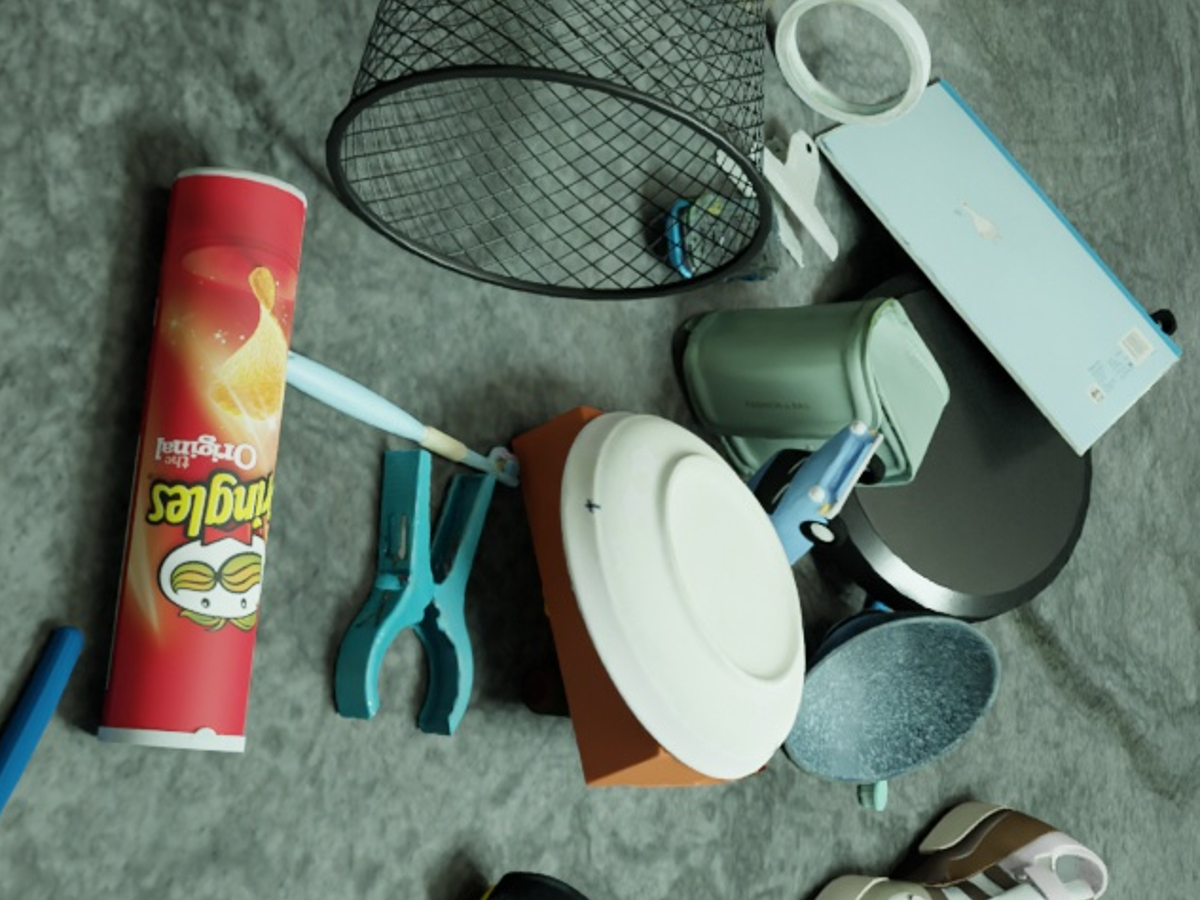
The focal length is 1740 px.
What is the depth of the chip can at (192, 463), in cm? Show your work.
Opposite edges: (243, 173), (170, 749)
Physical size parallel to the image plane ≈ 21.9 cm
Size in pixels = √((243 - 170)² + (749 - 173)²) = 581 px
Depth = focal length × physical size / size in pixels = 1740 × 21.9 / 581 = 65.6 cm
